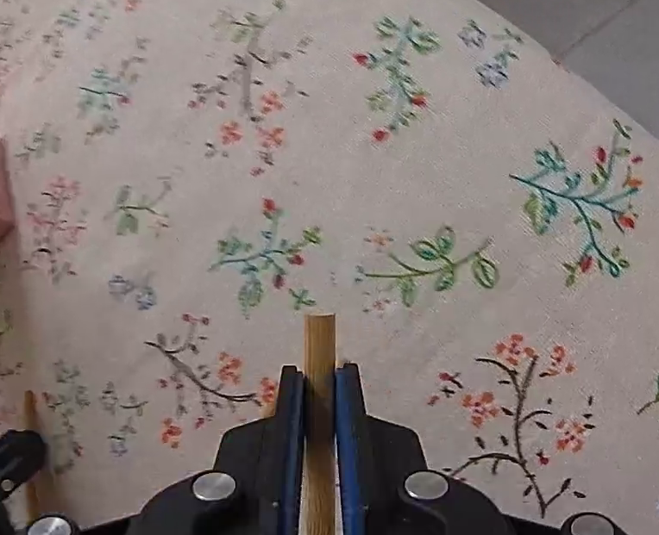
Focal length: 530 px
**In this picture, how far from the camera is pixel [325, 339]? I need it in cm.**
It's about 12.0 cm away.

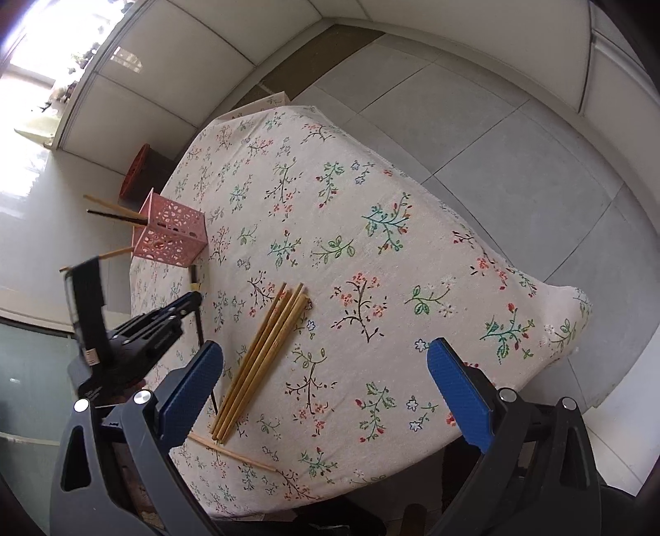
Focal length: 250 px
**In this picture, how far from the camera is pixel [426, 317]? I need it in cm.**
It's about 17.7 cm away.

